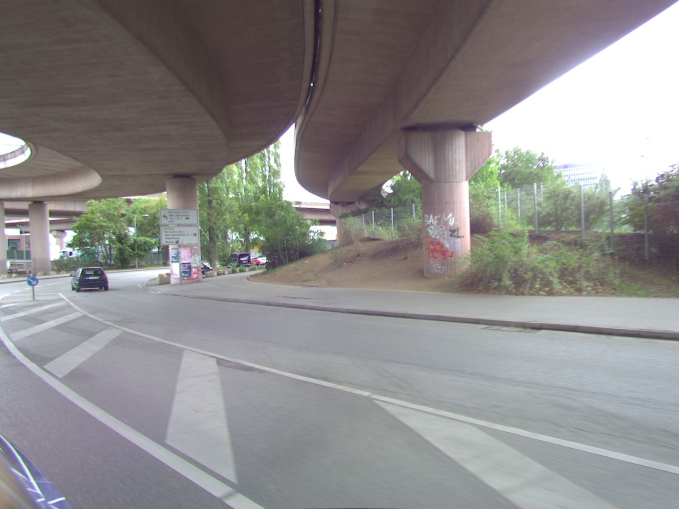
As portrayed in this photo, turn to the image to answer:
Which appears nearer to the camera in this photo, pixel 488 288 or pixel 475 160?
pixel 488 288

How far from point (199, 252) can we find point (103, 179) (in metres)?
7.92

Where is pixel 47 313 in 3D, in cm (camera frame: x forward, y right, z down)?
(1416, -943, 187)

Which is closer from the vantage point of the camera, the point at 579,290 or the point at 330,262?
the point at 579,290

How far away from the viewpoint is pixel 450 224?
1704cm

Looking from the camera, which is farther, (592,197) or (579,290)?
(592,197)

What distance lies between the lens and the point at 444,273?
1714 cm

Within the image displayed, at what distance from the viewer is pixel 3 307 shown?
1656 centimetres

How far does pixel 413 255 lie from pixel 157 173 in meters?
18.1

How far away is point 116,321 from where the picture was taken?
11.6 meters

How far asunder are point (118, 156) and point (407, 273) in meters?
15.2

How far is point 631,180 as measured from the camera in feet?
45.0

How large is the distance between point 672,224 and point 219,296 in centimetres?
1641

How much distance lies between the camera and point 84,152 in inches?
786

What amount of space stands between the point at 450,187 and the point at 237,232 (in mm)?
53423

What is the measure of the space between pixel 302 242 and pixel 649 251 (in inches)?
908

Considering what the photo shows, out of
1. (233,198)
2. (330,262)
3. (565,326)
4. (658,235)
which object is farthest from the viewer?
(233,198)

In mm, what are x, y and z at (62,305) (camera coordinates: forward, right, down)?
(16866, -10681, 1921)

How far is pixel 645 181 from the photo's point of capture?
14593mm

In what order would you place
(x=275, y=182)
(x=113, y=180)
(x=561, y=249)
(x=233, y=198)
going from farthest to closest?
(x=275, y=182) > (x=233, y=198) > (x=113, y=180) > (x=561, y=249)

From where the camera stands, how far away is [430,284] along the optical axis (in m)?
16.3

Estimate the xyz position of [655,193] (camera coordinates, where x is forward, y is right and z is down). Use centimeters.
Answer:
(1372, 1057, -200)

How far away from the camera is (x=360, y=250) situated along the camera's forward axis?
25.2 meters
